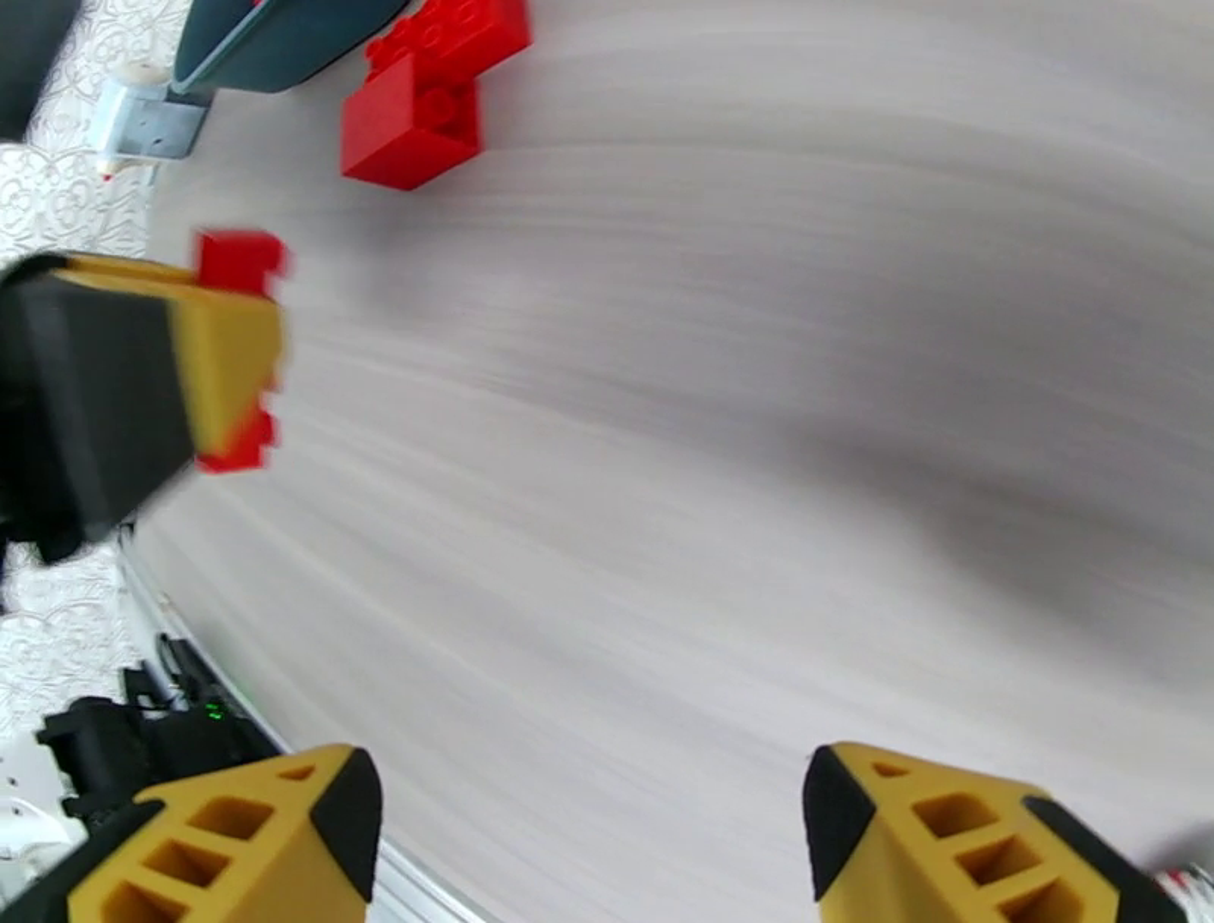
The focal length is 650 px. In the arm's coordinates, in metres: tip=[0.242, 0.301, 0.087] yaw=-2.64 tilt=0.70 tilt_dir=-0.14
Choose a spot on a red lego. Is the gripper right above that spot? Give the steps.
Red lego: at (410, 126)
Spot straight below the gripper: (779, 644)
Error right in the image ~ -0.097 m
Error up in the image ~ 0.143 m
Image right, in the arm's axes = (cos(yaw), sin(yaw)) = (cos(-2.64), sin(-2.64)) = (-0.877, -0.481)
Image up, in the arm's axes = (-sin(yaw), cos(yaw)) = (0.481, -0.877)
Move = error right * image right + error up * image up = -0.097 * (-0.877, -0.481) + 0.143 * (0.481, -0.877) = (0.154, -0.079) m
New position = tip + move = (0.242, 0.301) + (0.154, -0.079) = (0.396, 0.222) m
Distance to move = sqrt(0.154**2 + (-0.079)**2) = 0.173 m
Lined up (within 0.02 m)? 0.173 >= 0.02, so no
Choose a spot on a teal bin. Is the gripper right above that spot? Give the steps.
Teal bin: at (267, 46)
Spot straight below the gripper: (779, 644)
Error right in the image ~ -0.185 m
Error up in the image ~ 0.216 m
Image right, in the arm's axes = (cos(yaw), sin(yaw)) = (cos(-2.64), sin(-2.64)) = (-0.877, -0.481)
Image up, in the arm's axes = (-sin(yaw), cos(yaw)) = (0.481, -0.877)
Move = error right * image right + error up * image up = -0.185 * (-0.877, -0.481) + 0.216 * (0.481, -0.877) = (0.266, -0.100) m
New position = tip + move = (0.242, 0.301) + (0.266, -0.100) = (0.508, 0.201) m
Distance to move = sqrt(0.266**2 + (-0.100)**2) = 0.284 m
Lined up (within 0.02 m)? 0.284 >= 0.02, so no
